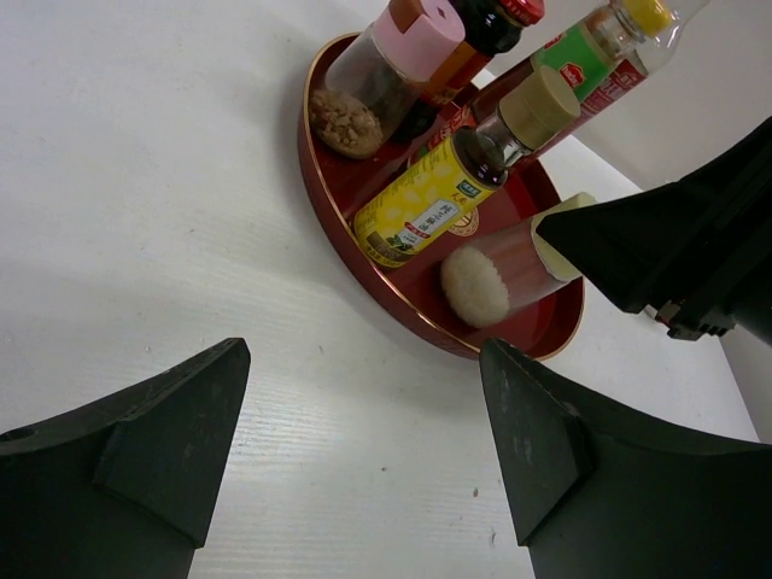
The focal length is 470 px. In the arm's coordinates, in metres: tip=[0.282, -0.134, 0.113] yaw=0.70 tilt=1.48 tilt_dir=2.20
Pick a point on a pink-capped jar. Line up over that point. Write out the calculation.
Pink-capped jar: at (374, 83)
Where the gripper would land: (236, 426)
Gap right in the image ≈ 0.027 m
Gap up in the image ≈ 0.205 m
Image right, in the arm's axes = (cos(yaw), sin(yaw)) = (cos(0.70), sin(0.70)) = (0.765, 0.644)
Image up, in the arm's axes = (-sin(yaw), cos(yaw)) = (-0.644, 0.765)
Move = gap right × image right + gap up × image up = 0.027 × (0.765, 0.644) + 0.205 × (-0.644, 0.765) = (-0.111, 0.174) m
Goal = tip + move = (0.282, -0.134) + (-0.111, 0.174) = (0.171, 0.040) m
Length of the move = √((-0.111)² + 0.174²) = 0.206 m
Lined up to begin with (within 0.02 m)? 0.206 ≥ 0.02, so no
